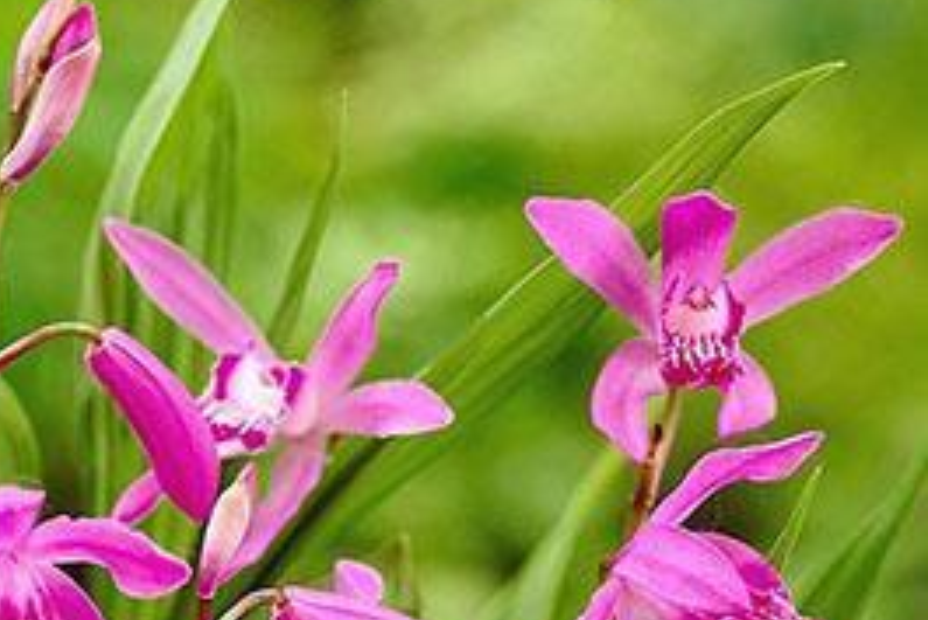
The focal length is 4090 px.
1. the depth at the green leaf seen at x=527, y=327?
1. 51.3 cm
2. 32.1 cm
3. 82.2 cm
3.
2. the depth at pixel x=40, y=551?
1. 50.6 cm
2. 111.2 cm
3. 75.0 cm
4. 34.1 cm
3.
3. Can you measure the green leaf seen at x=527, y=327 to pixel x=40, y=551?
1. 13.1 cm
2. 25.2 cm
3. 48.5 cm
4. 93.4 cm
1.
